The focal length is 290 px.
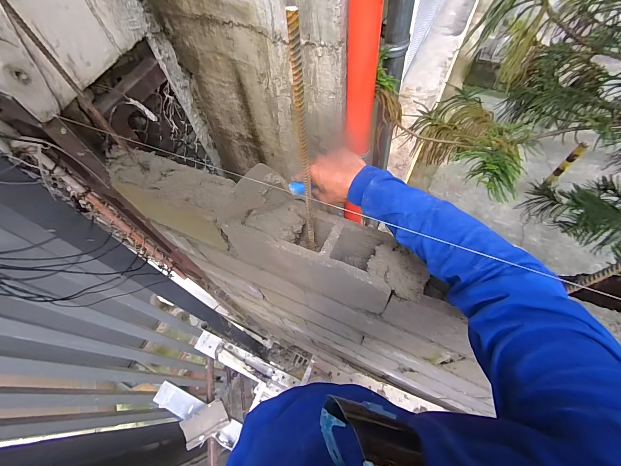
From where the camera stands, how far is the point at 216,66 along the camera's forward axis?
80.1 centimetres

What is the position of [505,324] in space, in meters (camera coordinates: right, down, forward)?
(0.193, 0.091, 0.296)

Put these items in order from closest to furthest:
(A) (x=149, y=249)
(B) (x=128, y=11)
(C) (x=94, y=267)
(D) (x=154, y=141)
(B) (x=128, y=11) → (D) (x=154, y=141) → (C) (x=94, y=267) → (A) (x=149, y=249)

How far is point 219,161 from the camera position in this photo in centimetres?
116.7

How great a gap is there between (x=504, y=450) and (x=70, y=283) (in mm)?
1264

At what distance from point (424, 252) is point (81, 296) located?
3.992 feet

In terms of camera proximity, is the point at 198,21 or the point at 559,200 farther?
the point at 559,200

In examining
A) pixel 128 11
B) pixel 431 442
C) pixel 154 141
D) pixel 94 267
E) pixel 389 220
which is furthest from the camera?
pixel 94 267

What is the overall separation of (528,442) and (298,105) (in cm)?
37.6

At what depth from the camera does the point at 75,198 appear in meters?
0.921

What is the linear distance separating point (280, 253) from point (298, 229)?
0.065 m

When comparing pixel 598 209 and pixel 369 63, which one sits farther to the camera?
pixel 598 209

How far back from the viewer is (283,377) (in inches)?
52.73

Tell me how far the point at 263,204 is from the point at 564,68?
3.649ft

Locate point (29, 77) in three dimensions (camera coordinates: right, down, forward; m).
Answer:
(-0.533, -0.294, 0.543)

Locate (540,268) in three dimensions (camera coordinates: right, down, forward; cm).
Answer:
(26.2, 4.1, 34.4)

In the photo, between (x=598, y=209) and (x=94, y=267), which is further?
(x=598, y=209)

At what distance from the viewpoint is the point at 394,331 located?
75.3 centimetres

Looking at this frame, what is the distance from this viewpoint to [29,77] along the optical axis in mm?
543

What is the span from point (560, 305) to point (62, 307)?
4.454ft

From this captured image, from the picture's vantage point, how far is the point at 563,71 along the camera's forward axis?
101.5cm

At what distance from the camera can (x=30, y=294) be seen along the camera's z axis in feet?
2.774

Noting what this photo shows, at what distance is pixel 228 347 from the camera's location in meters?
1.436
